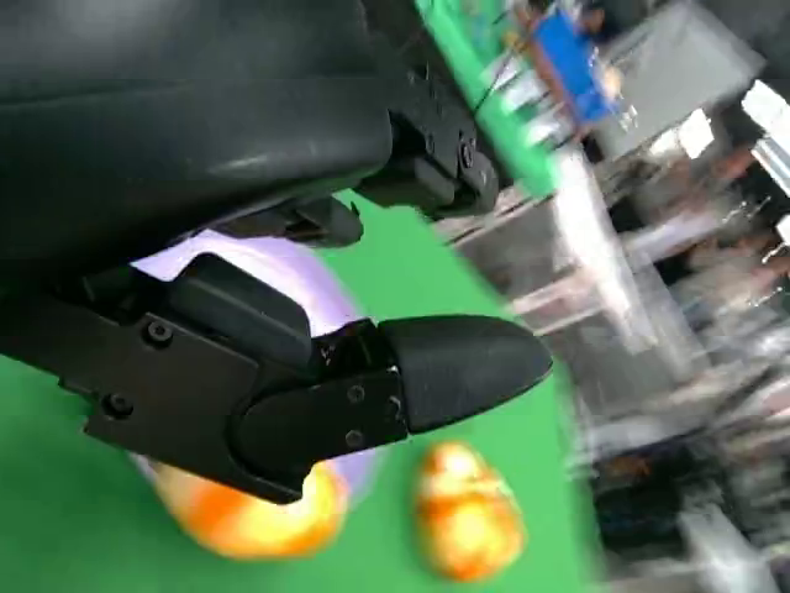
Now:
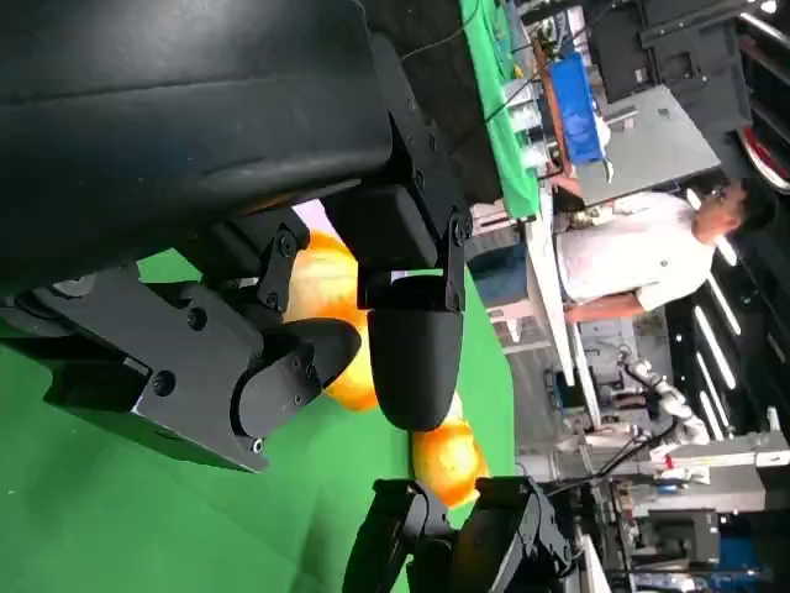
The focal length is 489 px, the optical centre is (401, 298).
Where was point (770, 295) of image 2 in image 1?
out of view
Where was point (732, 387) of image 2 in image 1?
out of view
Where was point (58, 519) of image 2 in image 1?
out of view
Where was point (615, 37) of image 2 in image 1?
out of view
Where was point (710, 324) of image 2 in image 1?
out of view
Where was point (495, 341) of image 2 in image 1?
hidden
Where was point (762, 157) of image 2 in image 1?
out of view
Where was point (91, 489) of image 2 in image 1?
out of view
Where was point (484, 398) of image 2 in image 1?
[522, 416]
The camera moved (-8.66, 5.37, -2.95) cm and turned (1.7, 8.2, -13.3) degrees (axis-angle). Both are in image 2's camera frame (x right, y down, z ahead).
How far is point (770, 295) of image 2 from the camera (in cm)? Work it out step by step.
Match in image 1: out of view, so can't triangulate
Estimated depth ≈ 436.6 cm
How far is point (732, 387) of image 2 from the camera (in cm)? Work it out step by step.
Match in image 1: out of view, so can't triangulate
Estimated depth ≈ 465.8 cm
